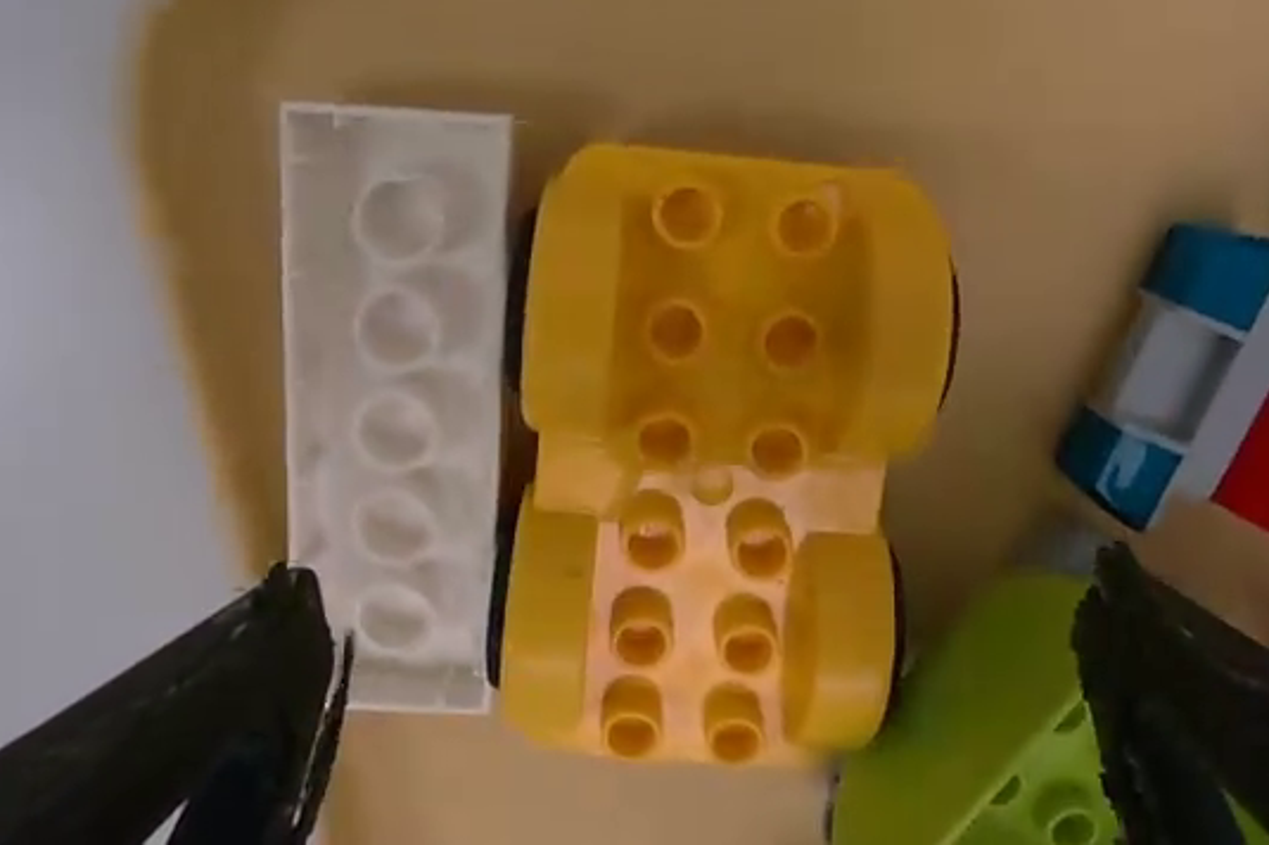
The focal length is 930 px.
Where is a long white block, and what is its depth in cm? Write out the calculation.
Location: (399, 395)
Edge pixels: (378, 709), (396, 111)
Apparent span = √((396 − 378)² + (709 − 111)²) = 598 px
Real span ≈ 9.5 cm
Distance = focal length × real span ÷ apparent span = 930 × 9.5 ÷ 598 = 14.8 cm
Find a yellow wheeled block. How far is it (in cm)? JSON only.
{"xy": [741, 288], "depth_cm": 12.8}
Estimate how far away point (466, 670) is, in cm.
14.8
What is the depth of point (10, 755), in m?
0.060
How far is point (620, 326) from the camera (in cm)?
12.8
